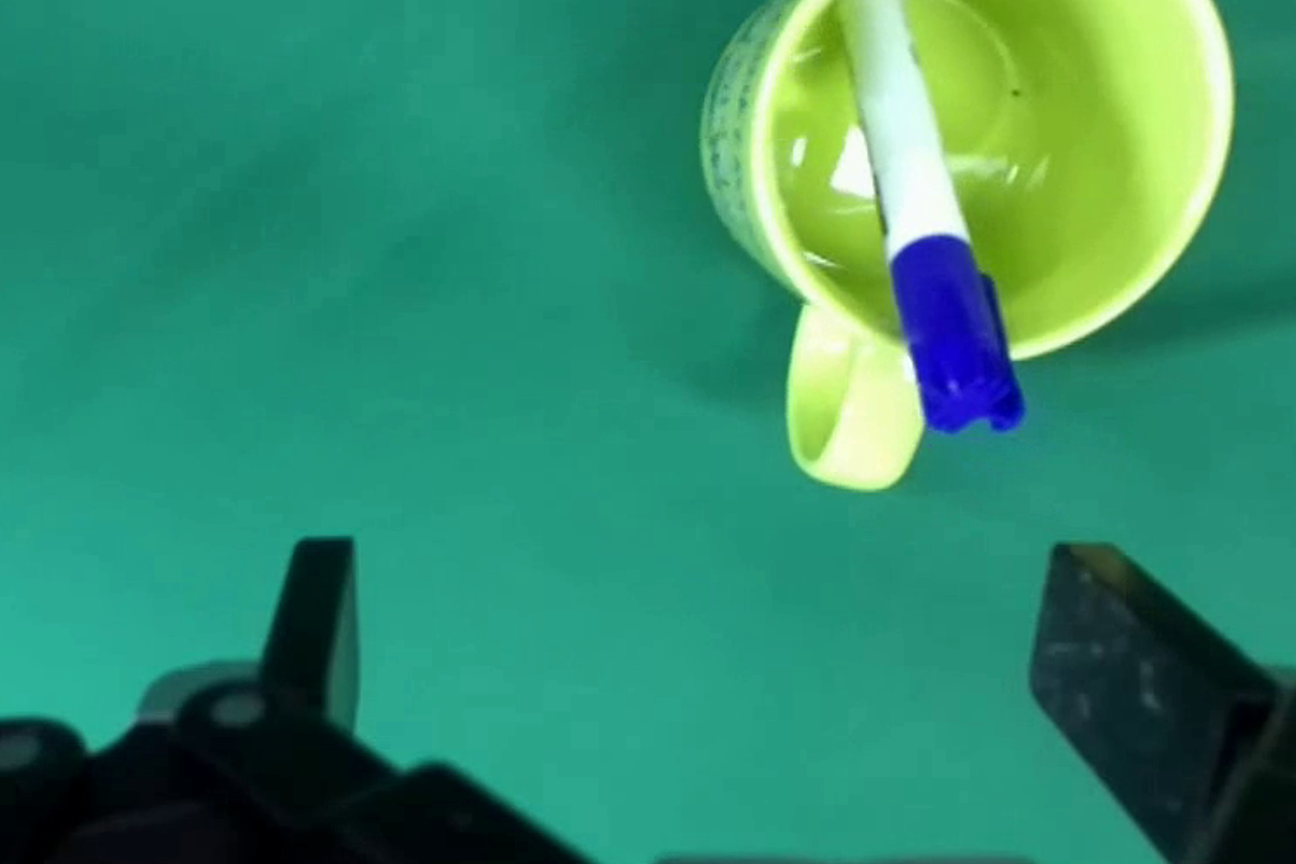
Suppose the frame were flipped horizontally; would the yellow mug then be rightward of the blue cap at [955, 332]? Return JSON. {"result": "no"}
Which half of the photo would a careless crop have to discard to lose the white barrel, right or left? Return JSON. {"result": "right"}
If a crop mistakenly cut the white barrel out of the photo, which half was kept, left or right? Return JSON. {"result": "left"}
Turn the picture a full 360 degrees. Is the yellow mug now to the left or right of the blue cap at [955, 332]? Return JSON. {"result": "right"}
